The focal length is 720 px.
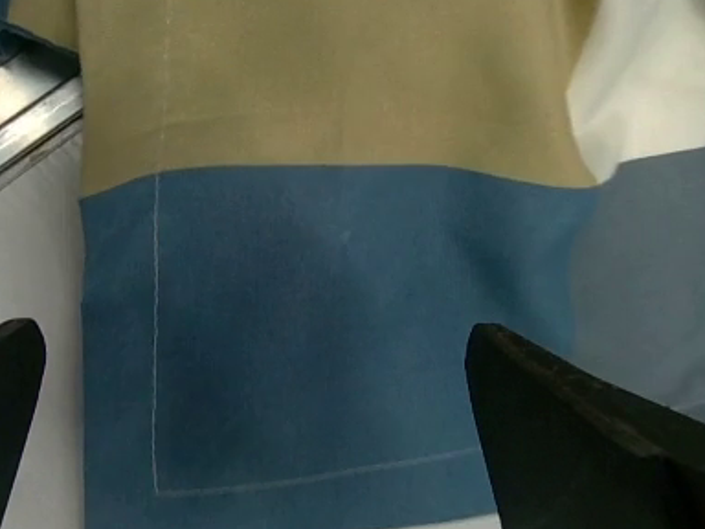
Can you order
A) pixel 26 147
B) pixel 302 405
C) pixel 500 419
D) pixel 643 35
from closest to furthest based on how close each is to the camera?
1. pixel 500 419
2. pixel 26 147
3. pixel 302 405
4. pixel 643 35

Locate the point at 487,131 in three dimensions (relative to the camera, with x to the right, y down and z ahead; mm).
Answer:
(39, -39, 216)

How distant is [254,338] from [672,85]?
0.18 metres

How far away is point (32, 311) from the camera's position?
19.0 cm

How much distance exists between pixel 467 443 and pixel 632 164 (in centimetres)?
11.5

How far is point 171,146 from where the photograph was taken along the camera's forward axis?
183mm

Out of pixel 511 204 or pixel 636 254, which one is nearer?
pixel 511 204

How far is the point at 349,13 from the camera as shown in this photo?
190 mm

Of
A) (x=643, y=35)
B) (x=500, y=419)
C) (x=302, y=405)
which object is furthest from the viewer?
(x=643, y=35)

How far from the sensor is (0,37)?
0.18 metres

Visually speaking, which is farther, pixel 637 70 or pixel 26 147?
pixel 637 70

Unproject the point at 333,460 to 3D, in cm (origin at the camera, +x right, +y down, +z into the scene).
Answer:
(-0.6, 5.9, 21.9)

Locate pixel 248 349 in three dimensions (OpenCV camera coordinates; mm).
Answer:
(-30, 24, 203)

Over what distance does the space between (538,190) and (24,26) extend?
154mm

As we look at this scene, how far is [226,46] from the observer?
0.599 ft

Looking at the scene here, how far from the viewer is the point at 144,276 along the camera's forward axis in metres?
0.19

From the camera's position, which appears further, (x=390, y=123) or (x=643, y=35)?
(x=643, y=35)

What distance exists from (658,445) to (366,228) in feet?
0.44

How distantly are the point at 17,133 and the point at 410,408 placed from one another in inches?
5.57

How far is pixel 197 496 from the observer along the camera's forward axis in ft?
0.67

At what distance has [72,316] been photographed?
194 mm

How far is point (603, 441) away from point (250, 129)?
12.8cm

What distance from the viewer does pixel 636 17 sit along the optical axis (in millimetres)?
238
